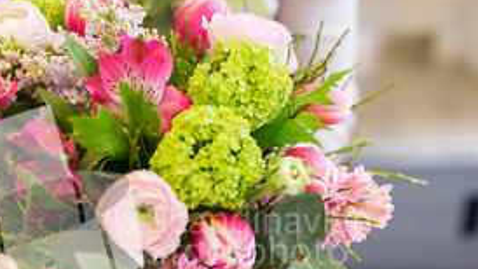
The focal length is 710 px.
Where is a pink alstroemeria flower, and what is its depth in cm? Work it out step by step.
Location: (138, 77)
Endpoints: (98, 62), (191, 100)
Size in pixels = √((191 - 98)² + (100 - 62)²) = 100 px
Real size ≈ 6.1 cm
Depth = focal length · real size / size in pixels = 710 · 6.1 / 100 = 43.3 cm
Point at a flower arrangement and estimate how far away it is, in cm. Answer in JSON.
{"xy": [103, 180], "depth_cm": 43.7}
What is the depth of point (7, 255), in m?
0.44
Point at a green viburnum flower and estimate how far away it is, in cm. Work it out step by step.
Location: (210, 158)
Endpoints: (164, 135), (259, 180)
Size in pixels = √((259 - 164)² + (180 - 135)²) = 105 px
Real size ≈ 6.2 cm
Depth = focal length · real size / size in pixels = 710 · 6.2 / 105 = 41.9 cm
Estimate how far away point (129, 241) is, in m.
0.41
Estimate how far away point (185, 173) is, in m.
0.42
